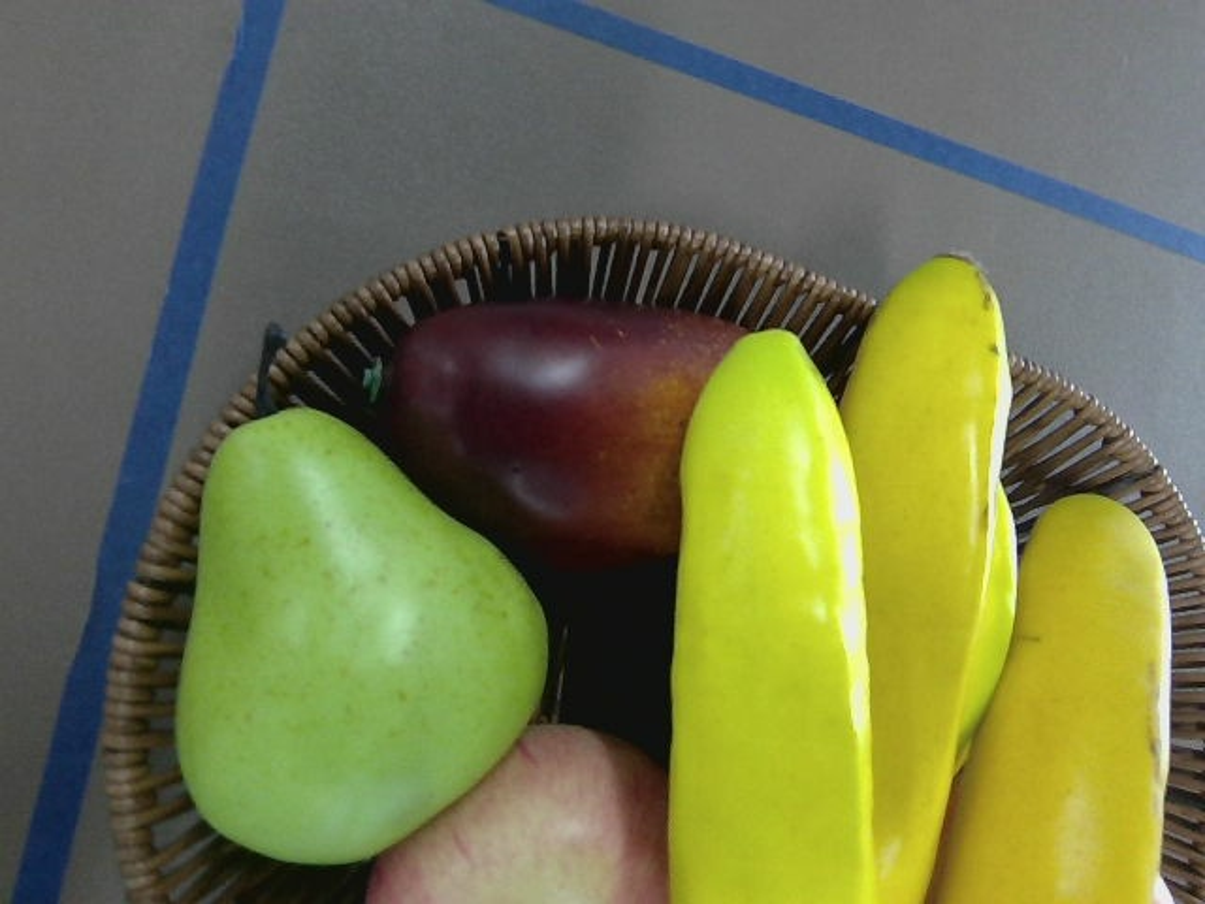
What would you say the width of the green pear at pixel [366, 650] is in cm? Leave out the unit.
6.8
